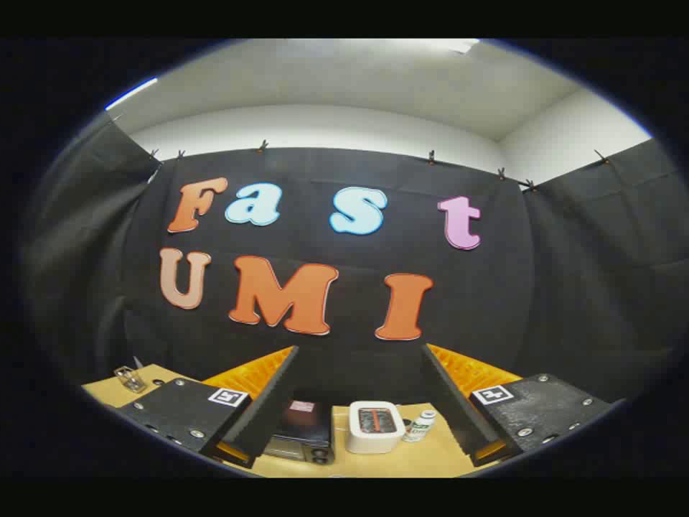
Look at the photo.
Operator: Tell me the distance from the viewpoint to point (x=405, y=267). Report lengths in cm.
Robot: approximately 75.8 centimeters
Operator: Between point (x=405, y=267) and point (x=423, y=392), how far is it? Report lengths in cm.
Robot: approximately 51.7 centimeters
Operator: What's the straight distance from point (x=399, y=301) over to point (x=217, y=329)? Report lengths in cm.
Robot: approximately 65.6 centimeters
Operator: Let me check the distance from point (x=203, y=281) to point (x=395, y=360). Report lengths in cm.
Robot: approximately 75.6 centimeters
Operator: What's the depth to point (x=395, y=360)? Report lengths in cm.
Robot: approximately 69.7 centimeters
